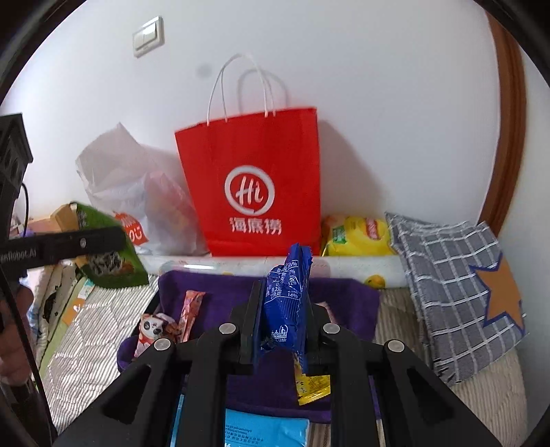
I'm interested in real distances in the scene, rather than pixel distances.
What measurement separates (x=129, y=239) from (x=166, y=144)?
356mm

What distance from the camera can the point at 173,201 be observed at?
38.8cm

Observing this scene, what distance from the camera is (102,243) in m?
0.115

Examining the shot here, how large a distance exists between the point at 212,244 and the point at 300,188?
0.715 ft

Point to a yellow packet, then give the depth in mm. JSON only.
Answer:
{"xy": [357, 237], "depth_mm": 381}

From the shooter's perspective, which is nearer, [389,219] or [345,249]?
[345,249]

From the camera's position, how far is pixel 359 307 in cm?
27.3

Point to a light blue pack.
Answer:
(264, 429)

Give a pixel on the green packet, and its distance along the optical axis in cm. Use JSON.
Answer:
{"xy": [108, 257], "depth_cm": 12.1}

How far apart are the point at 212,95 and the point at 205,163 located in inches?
5.98

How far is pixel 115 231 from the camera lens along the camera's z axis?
12.6 cm

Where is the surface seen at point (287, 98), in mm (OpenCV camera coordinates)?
(14, -243, 322)

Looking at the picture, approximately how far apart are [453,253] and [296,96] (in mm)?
408

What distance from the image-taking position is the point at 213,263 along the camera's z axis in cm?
36.0

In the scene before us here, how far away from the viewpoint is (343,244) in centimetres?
37.4

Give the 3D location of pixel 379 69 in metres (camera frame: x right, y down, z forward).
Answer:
(0.176, -0.291, 0.258)

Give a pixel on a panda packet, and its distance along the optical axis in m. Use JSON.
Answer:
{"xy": [153, 330], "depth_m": 0.223}

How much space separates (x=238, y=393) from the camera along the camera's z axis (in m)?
0.204

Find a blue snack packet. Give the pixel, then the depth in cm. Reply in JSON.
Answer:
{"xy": [285, 302], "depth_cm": 8.6}

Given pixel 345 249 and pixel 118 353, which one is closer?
pixel 118 353

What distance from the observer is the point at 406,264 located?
0.310m

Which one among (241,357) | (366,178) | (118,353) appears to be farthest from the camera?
(366,178)

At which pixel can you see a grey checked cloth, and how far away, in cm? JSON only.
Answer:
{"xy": [453, 285], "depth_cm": 25.9}
